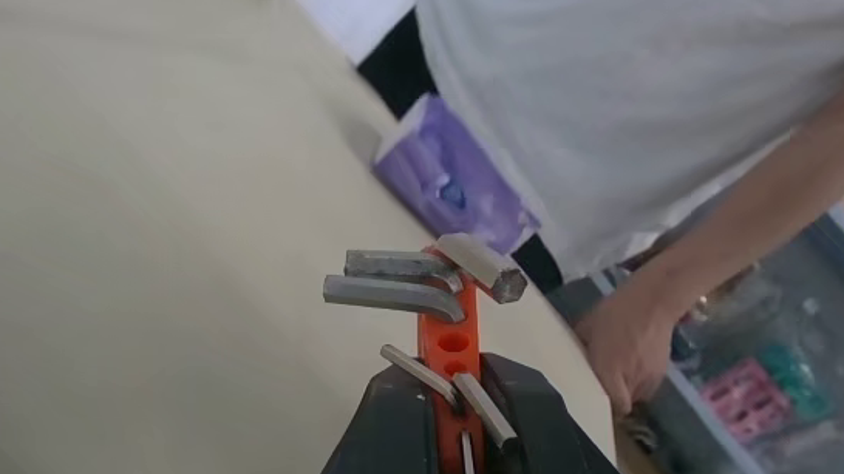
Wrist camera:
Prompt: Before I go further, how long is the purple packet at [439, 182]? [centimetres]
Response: Around 15.0 centimetres, longest side.

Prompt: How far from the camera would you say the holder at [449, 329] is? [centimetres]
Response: 9.4 centimetres or so.

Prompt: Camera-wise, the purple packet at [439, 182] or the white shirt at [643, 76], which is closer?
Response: The purple packet is closer to the camera.

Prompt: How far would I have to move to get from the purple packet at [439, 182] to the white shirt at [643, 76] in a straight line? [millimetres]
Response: I get 304 millimetres.

